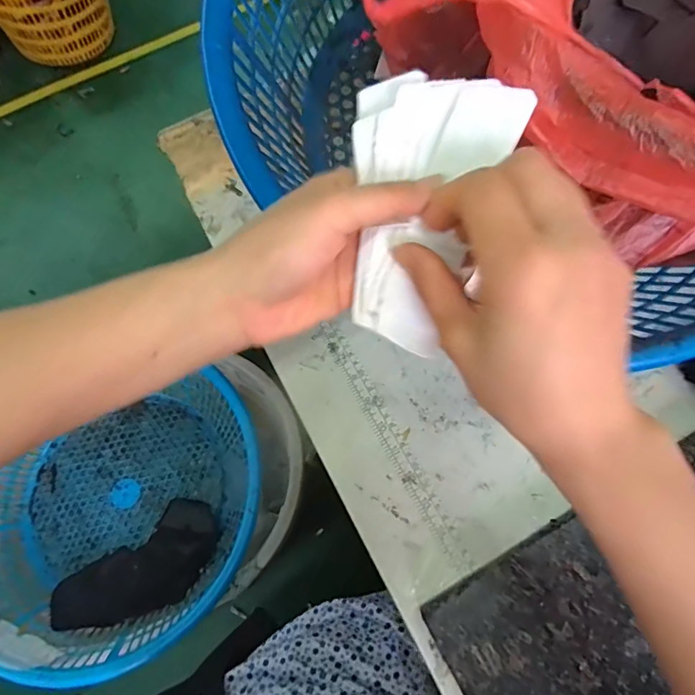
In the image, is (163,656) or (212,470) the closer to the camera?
(212,470)

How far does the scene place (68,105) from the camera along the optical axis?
1.702 meters

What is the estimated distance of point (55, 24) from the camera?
157.9 centimetres

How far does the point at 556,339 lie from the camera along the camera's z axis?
183 mm

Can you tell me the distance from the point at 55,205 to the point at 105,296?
164.5 cm

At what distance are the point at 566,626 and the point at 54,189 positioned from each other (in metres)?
1.811

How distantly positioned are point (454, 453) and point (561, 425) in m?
0.238

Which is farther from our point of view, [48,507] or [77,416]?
[48,507]

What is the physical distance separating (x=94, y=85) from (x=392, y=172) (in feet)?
6.403

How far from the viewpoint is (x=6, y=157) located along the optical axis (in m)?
1.584

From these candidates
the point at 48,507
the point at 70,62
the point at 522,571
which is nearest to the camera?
the point at 522,571

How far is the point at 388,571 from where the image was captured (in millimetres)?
389

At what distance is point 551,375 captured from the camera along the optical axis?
187mm

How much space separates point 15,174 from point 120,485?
1251 millimetres

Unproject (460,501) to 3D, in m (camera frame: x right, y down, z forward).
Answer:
(0.097, 0.132, 0.407)

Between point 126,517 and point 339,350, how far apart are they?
639 millimetres

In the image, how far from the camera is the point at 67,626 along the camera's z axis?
77.0cm

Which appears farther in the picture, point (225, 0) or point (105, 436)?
point (105, 436)

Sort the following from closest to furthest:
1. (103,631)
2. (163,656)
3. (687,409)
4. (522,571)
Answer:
1. (522,571)
2. (687,409)
3. (103,631)
4. (163,656)

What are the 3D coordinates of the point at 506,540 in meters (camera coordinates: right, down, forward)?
(0.133, 0.162, 0.398)

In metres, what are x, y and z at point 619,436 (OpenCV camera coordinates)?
(0.109, 0.035, 0.189)

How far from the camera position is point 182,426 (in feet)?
3.025

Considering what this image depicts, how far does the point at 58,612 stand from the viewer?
78.0cm
